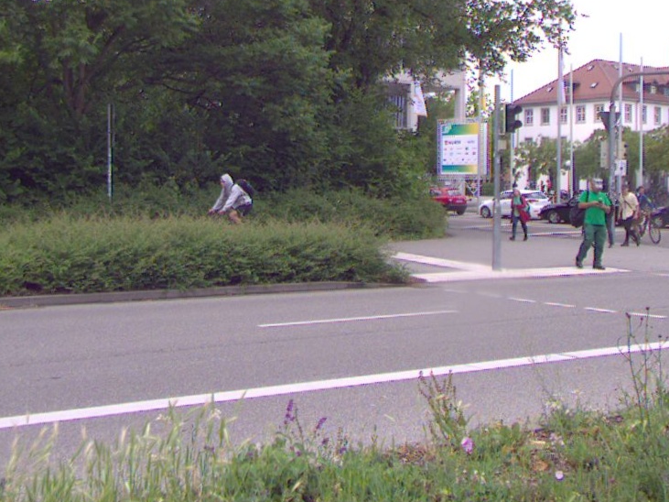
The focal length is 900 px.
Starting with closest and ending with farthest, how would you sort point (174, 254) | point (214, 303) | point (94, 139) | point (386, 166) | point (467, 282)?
point (214, 303) < point (174, 254) < point (467, 282) < point (94, 139) < point (386, 166)

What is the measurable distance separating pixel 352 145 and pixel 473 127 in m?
28.7

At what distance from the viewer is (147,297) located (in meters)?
12.0

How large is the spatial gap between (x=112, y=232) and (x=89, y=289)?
0.98 meters

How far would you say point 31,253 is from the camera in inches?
478

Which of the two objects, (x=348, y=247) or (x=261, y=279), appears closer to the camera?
(x=261, y=279)

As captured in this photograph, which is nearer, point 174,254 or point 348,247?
point 174,254

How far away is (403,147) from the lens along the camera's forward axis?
26.3 metres

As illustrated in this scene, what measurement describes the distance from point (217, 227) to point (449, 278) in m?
4.04

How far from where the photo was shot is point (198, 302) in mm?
11464

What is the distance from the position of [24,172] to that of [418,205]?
1138 cm

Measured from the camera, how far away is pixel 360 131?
25183 mm

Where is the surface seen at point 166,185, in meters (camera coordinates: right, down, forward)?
(-3.90, -1.44, 20.48)

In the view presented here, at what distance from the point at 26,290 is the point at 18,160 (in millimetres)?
8935

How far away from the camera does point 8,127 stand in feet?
63.8

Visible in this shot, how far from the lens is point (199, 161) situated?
21703 millimetres

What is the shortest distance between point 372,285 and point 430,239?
345 inches

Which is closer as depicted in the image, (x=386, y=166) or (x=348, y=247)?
(x=348, y=247)

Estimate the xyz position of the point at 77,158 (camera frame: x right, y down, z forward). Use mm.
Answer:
(-5855, -1973, 19893)

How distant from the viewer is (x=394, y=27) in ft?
97.8

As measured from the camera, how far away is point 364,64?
34.2m

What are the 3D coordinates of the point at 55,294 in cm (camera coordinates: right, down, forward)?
(-377, 57, 1194)

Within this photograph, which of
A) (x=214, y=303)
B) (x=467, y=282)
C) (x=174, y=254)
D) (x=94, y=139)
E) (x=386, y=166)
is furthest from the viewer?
(x=386, y=166)
